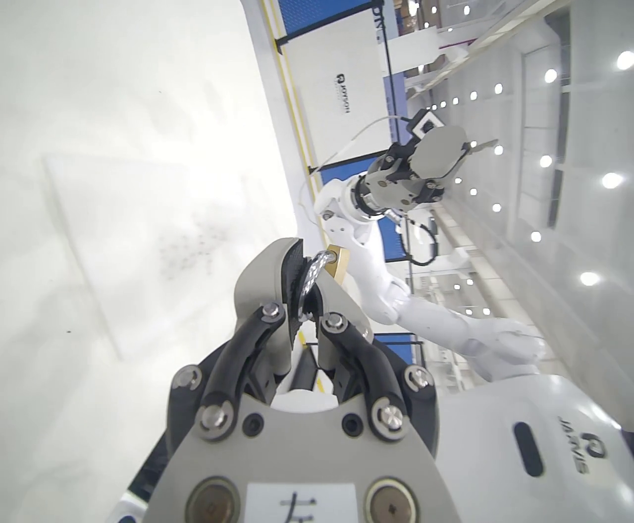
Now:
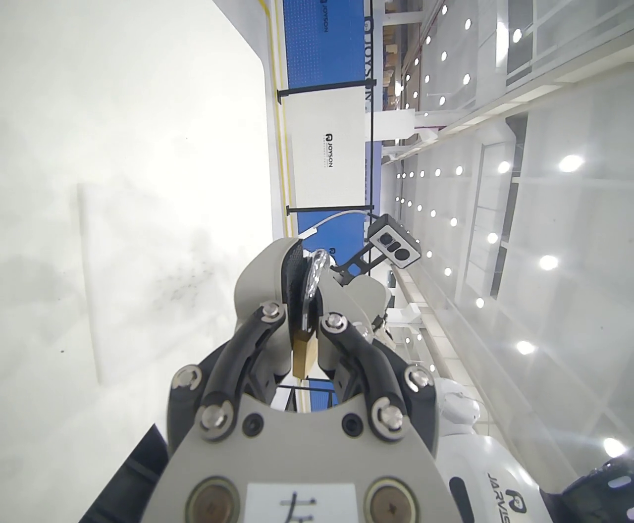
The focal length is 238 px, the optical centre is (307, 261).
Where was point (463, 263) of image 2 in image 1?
[514, 195]
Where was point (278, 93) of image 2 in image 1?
[277, 42]
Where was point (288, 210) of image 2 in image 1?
[310, 170]
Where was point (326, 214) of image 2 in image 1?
[351, 167]
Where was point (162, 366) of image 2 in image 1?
[187, 336]
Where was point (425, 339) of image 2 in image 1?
[476, 284]
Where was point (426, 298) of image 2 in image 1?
[474, 241]
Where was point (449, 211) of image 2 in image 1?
[491, 138]
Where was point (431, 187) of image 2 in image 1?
[468, 114]
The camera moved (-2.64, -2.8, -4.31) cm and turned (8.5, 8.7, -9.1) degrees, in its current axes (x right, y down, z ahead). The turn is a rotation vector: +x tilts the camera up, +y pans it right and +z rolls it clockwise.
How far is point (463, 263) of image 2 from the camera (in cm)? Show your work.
Match in image 1: (514, 195)
Lens distortion: too large to triangulate
Depth by eye ≈ 533.0 cm
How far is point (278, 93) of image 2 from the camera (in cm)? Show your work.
Match in image 1: (277, 42)
Lens distortion: too large to triangulate
Depth by eye ≈ 280.7 cm
